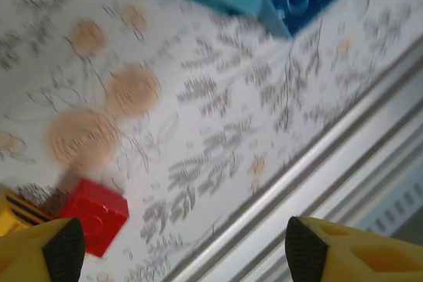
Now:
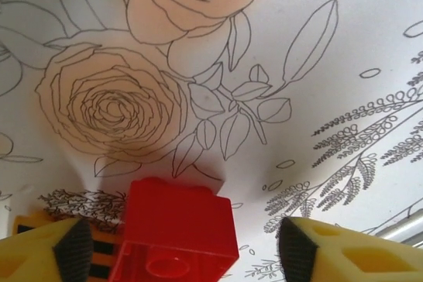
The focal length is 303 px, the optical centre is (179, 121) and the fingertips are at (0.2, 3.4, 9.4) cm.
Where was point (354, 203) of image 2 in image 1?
[187, 218]
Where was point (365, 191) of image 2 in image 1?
[191, 210]
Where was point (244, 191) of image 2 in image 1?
[133, 201]
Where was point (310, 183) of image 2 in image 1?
[166, 201]
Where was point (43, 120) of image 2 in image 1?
[48, 138]
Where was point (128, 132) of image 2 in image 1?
[86, 153]
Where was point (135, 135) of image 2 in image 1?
[89, 155]
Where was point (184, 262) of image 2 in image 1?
[100, 221]
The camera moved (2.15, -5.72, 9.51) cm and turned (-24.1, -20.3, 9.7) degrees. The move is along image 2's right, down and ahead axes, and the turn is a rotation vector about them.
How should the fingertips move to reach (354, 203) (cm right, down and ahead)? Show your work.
In image 1: (187, 218)
Lens distortion: small
Corrected for the turn = (187, 218) rotated by (24.1, 20.3, -9.7) degrees = (305, 77)
Parallax in y = 77 − 203 = -126 px
Pixels from centre = 77 − 121 = -44 px
Depth = (focal length × move down − pixels from centre × move ahead) ÷ parallax = (303 × (-5.72) − (-44) × 9.51) ÷ (-126) = (-1733.16 − (-418.44)) ÷ (-126) = -1314.72 ÷ (-126) = 10.4 cm
Right of the camera = (x − centre x) × depth ÷ focal length = (354 − 179) × 10.4 ÷ 303 = 6.0 cm
Down from the camera = (y − centre y) × depth ÷ focal length = (203 − 121) × 10.4 ÷ 303 = 2.8 cm
From the fingertips = (right, down, depth) − fingertips = (6.0, 2.8, 10.4) − (0.2, 3.4, 9.4) = (5.8, -0.6, 1.0) cm
If I closed now, would that point be between the fingertips? no
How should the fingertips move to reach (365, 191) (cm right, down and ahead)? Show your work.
In image 1: (191, 210)
Lens distortion: small
Corrected for the turn = (191, 210) rotated by (24.1, 20.3, -9.7) degrees = (309, 68)
Parallax in y = 68 − 191 = -123 px
Pixels from centre = 68 − 121 = -53 px
Depth = (focal length × move down − pixels from centre × move ahead) ÷ parallax = (303 × (-5.72) − (-53) × 9.51) ÷ (-123) = (-1733.16 − (-504.03)) ÷ (-123) = -1229.13 ÷ (-123) = 10.0 cm
Right of the camera = (x − centre x) × depth ÷ focal length = (365 − 179) × 10.0 ÷ 303 = 6.1 cm
Down from the camera = (y − centre y) × depth ÷ focal length = (191 − 121) × 10.0 ÷ 303 = 2.3 cm
From the fingertips = (right, down, depth) − fingertips = (6.1, 2.3, 10.0) − (0.2, 3.4, 9.4) = (5.9, -1.1, 0.6) cm
If I closed now, would that point be between the fingertips? no
